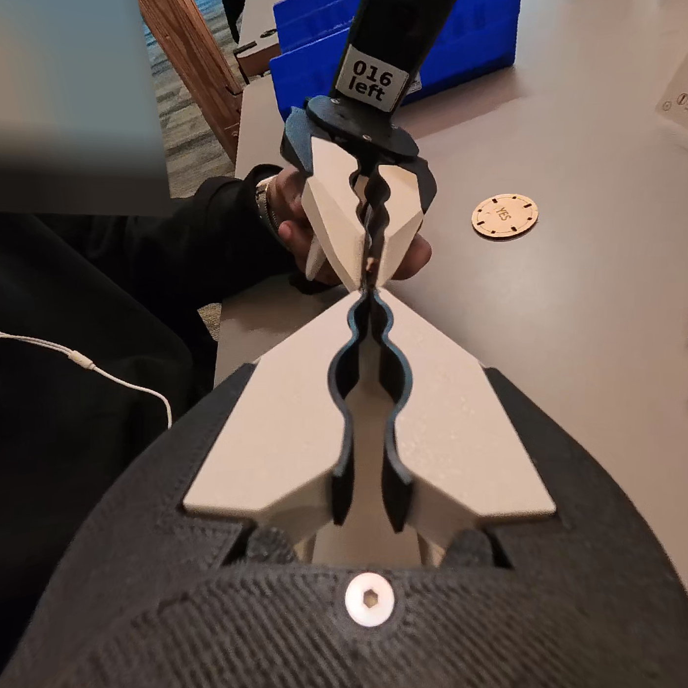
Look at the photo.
How far apart, point to point, are point <310, 347> and point <670, 148>? (Unit: m) Format: JSON
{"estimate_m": 0.376}
Can you measure point <510, 143> to point <77, 299>? (Unit: m) Format: JSON
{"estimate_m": 0.407}
Please determine whether point <510, 143> is closer to the camera than point <391, 19>. Format: JSON
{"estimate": false}
Please tell me the depth of point <310, 347> as seen from the camera. (Unit: m) Format: JSON
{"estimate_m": 0.102}
How far does point <518, 473> lie from the point of view of this shot? (Unit: m) Format: JSON
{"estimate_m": 0.069}
Say how much deeper point <77, 299> sits than point <243, 528>. (Unit: m) Format: JSON
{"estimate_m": 0.259}
